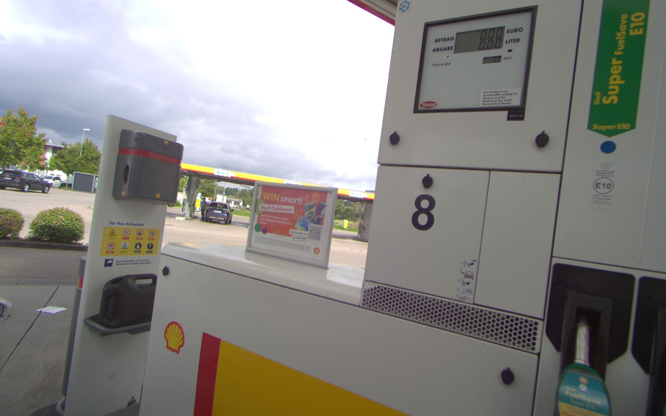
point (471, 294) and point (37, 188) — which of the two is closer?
point (471, 294)

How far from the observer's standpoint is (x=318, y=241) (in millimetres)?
22727

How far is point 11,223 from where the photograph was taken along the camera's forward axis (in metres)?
7.66

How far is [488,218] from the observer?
26.7m

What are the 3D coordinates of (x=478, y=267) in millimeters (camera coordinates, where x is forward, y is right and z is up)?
(20001, 8418, -2790)

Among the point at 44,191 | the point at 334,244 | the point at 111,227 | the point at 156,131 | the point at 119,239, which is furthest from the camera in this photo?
the point at 44,191

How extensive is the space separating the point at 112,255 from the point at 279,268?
12.8ft

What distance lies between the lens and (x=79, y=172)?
44.1 m

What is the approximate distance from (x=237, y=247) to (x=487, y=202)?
1838 cm

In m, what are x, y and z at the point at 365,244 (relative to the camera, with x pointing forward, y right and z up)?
(24.73, 2.22, -1.91)

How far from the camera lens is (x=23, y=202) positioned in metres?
19.6

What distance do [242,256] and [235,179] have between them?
17.4m

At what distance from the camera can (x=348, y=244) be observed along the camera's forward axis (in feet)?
76.9

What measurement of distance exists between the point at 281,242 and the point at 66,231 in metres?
10.9

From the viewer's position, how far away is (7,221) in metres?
7.71

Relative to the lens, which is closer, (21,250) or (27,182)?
(21,250)

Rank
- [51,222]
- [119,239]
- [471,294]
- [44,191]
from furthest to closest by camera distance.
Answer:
1. [44,191]
2. [119,239]
3. [471,294]
4. [51,222]

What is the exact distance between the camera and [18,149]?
114 feet

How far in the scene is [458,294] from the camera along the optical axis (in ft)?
31.5

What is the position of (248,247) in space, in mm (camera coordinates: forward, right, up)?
(14689, -3697, -1232)

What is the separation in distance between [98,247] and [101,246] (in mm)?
246

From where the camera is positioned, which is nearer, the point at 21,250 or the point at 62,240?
the point at 21,250

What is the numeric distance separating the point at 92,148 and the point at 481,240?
52120mm
